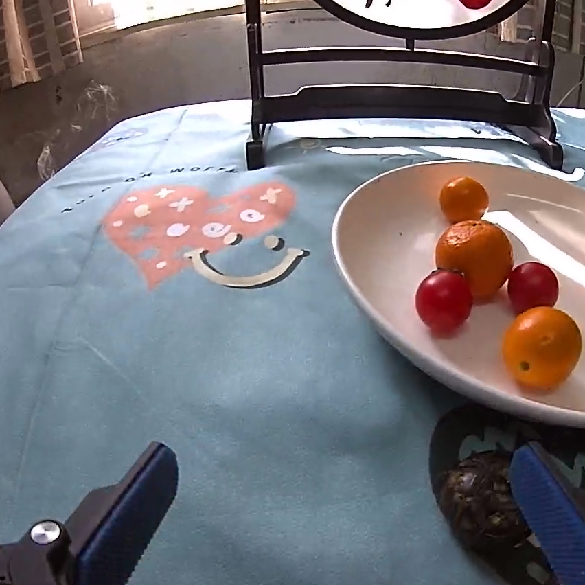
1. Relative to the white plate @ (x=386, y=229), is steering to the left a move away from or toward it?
Away from.
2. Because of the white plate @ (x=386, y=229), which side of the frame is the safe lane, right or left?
Left.
